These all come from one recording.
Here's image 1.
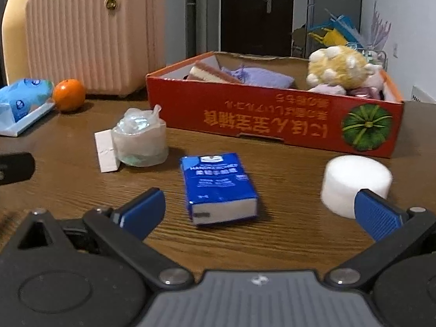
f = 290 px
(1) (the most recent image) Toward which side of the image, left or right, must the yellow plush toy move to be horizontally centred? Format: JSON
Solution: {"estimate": "left"}
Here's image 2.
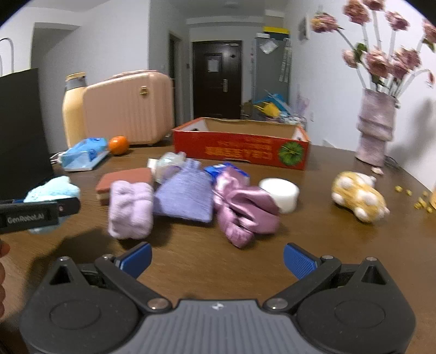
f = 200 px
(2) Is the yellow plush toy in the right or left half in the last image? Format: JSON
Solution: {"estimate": "right"}
